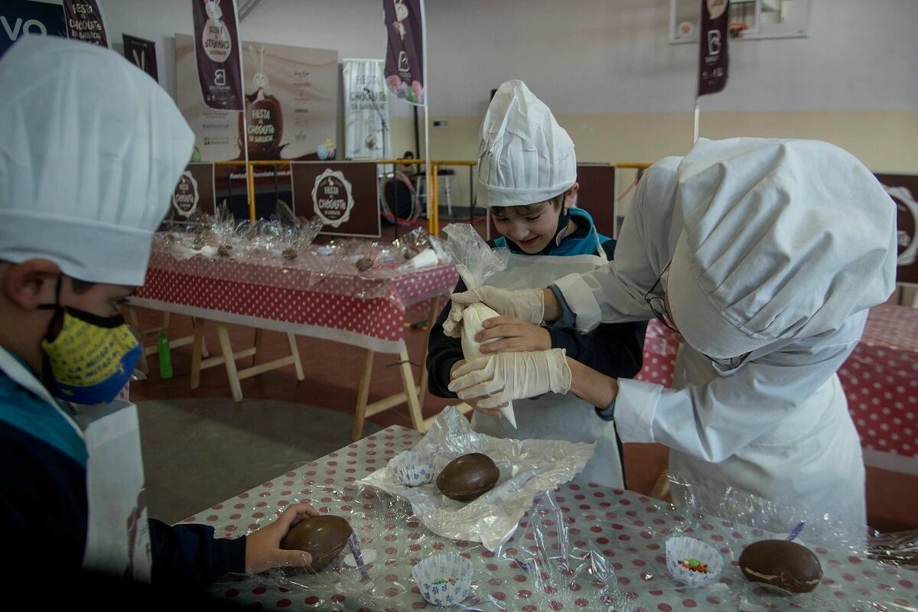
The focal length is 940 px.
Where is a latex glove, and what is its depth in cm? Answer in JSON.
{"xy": [512, 376], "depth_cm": 159.3}
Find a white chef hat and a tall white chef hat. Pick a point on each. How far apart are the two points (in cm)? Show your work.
White chef hat: pixel (776, 243), depth ≈ 126.5 cm
Tall white chef hat: pixel (522, 151), depth ≈ 189.8 cm
Gap across the image ≈ 37.9 cm
Depth gap = 189.8 - 126.5 = 63.3 cm
Total distance = √(gap across the image² + depth gap²) = √(37.9² + 63.3²) = 73.8 cm
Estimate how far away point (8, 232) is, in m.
0.896
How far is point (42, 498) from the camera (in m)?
0.932
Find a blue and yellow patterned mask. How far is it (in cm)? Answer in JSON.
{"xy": [89, 356], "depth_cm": 95.6}
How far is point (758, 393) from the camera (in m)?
1.520
